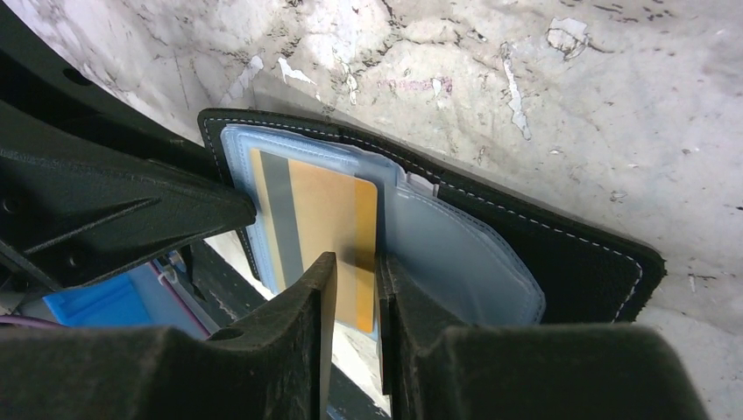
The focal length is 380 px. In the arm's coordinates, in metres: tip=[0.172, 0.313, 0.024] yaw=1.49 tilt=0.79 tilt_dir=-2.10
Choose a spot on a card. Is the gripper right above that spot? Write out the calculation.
Card: at (315, 201)
Spot straight below the gripper: (356, 259)
Offset right in the picture ≈ -0.018 m
Offset up in the picture ≈ 0.022 m
Picture right, in the arm's axes = (cos(yaw), sin(yaw)) = (cos(1.49), sin(1.49)) = (0.081, 0.997)
Picture up, in the arm's axes = (-sin(yaw), cos(yaw)) = (-0.997, 0.081)
Move = offset right × picture right + offset up × picture up = -0.018 × (0.081, 0.997) + 0.022 × (-0.997, 0.081) = (-0.023, -0.016) m
Goal = tip + move = (0.172, 0.313) + (-0.023, -0.016) = (0.149, 0.297) m
Distance to move = √((-0.023)² + (-0.016)²) = 0.028 m
Lined up (within 0.02 m)? 0.028 ≥ 0.02, so no
